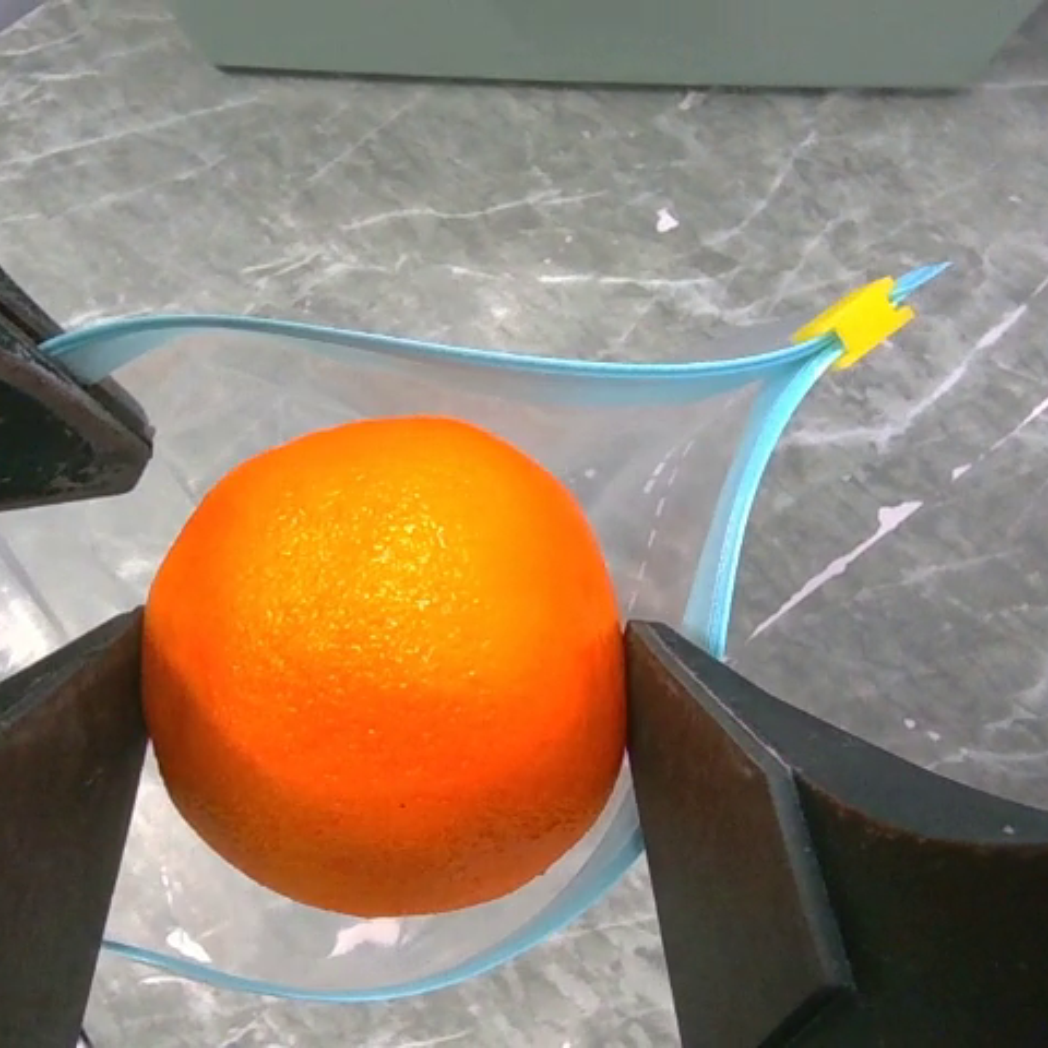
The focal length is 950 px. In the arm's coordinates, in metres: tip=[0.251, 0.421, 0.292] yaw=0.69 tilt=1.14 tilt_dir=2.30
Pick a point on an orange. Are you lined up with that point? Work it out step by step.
Orange: at (383, 634)
Going straight down, the gripper lands at: (393, 638)
Gap right in the picture: about 0.004 m
Gap up in the picture: about -0.005 m
Picture right, in the arm's axes = (cos(yaw), sin(yaw)) = (cos(0.69), sin(0.69)) = (0.771, 0.637)
Picture up, in the arm's axes = (-sin(yaw), cos(yaw)) = (-0.637, 0.771)
Move = gap right * picture right + gap up * picture up = 0.004 * (0.771, 0.637) + (-0.005) * (-0.637, 0.771) = (0.006, -0.001) m
New position = tip + move = (0.251, 0.421) + (0.006, -0.001) = (0.257, 0.420) m
Distance to move = sqrt(0.006^2 + (-0.001)^2) = 0.006 m
Lined up (within 0.02 m)? 0.006 < 0.02, so yes
